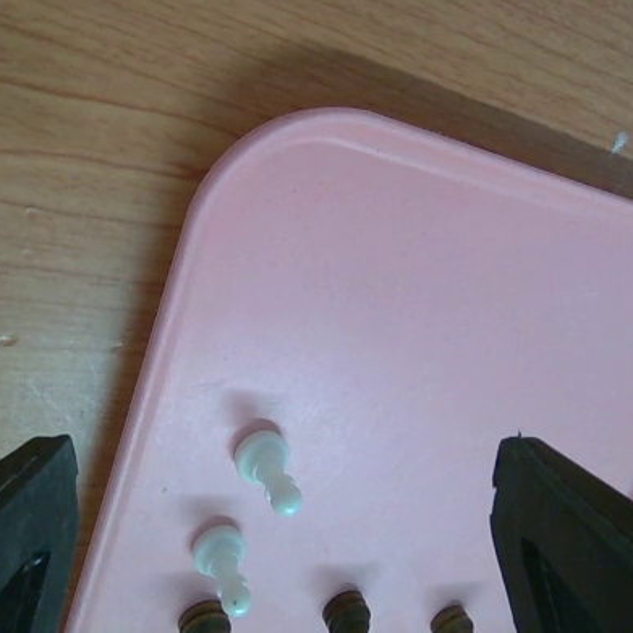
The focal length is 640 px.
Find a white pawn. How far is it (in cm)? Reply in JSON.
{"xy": [261, 455], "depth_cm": 17.3}
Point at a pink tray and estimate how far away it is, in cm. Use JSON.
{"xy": [390, 292], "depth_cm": 17.6}
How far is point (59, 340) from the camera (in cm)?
15.0
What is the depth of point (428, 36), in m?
0.154
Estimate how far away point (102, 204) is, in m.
0.142
